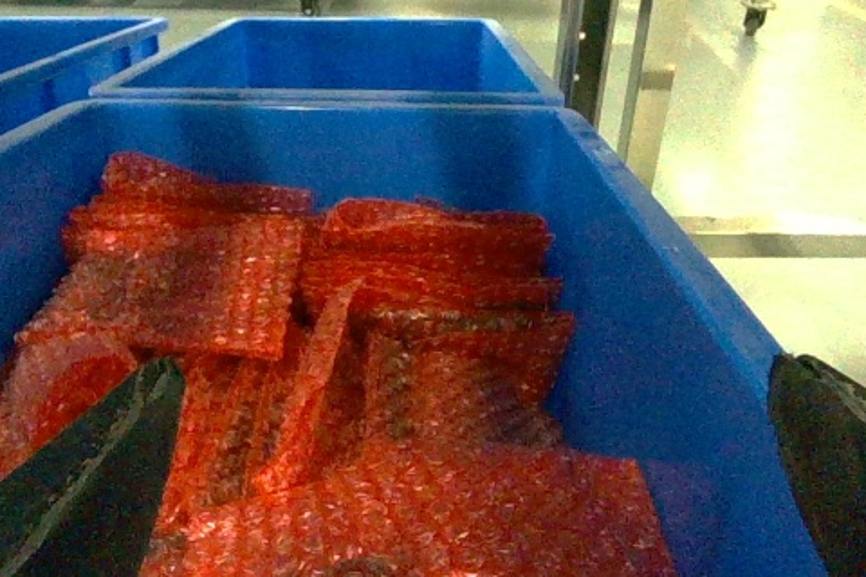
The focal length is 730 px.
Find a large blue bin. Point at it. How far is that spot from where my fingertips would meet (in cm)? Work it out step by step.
Where the fingertips would meet: at (470, 387), depth ≈ 10.1 cm
Large blue bin: at (302, 69), depth ≈ 94.5 cm
Forward = object depth − fingertip depth = 94.5 − 10.1 = 84.4 cm
Right of the fingertips ≈ -14.5 cm
Down from the fingertips ≈ -22.5 cm
Total distance = √(forward² + right² + down²) = √(84.4² + (-14.5)² + (-22.5)²) = 88.5 cm
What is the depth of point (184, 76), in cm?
69.8
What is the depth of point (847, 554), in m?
0.085
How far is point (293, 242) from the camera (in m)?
0.422
